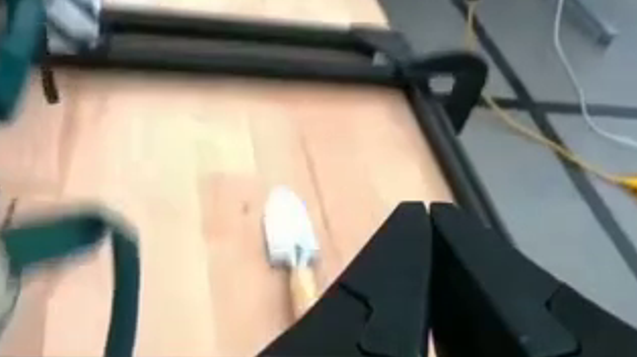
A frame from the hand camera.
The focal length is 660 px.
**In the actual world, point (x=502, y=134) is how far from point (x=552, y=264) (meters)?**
Somewhere around 0.54 m.

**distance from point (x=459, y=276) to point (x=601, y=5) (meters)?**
They're about 3.48 m apart.

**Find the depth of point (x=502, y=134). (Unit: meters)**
I'd say 2.13 m.

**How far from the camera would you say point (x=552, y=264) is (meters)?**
It's about 1.75 m away.

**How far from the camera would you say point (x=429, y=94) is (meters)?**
About 0.62 m.

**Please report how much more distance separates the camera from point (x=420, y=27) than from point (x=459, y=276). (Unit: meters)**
Point (x=420, y=27) is farther by 2.43 m.

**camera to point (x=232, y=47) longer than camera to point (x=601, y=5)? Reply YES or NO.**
NO.

